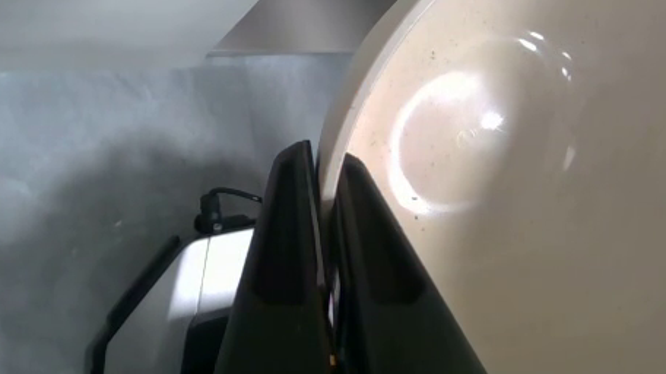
Is pixel 181,154 or pixel 108,6 the nearer one? Format: JSON Answer: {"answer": "pixel 108,6"}
Please compute the straight-line distance between the bowl at 548,178 and pixel 446,100. Measure in centimeters. Format: JSON Answer: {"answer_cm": 5.2}
Next, the distance between pixel 108,6 and pixel 317,57. Measure in centimeters. Format: JSON Answer: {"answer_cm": 48.9}
What's the z-distance of pixel 317,57 from the camera in centimeters? Format: JSON Answer: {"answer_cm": 85.2}
More than 11 cm between the camera and the bowl at 548,178? Format: JSON Answer: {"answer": true}
